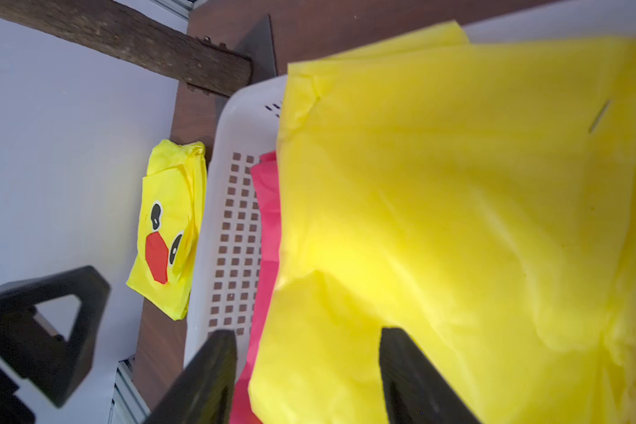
<question>For the magenta cloth at (246, 419), what's the left/right correction for the gripper in metres?</question>
<answer>0.036 to the left</answer>
<question>How much higher or lower than the tool line is the magenta cloth at (246, 419), as seen by the wrist camera in metres?</question>
<answer>0.154 down</answer>
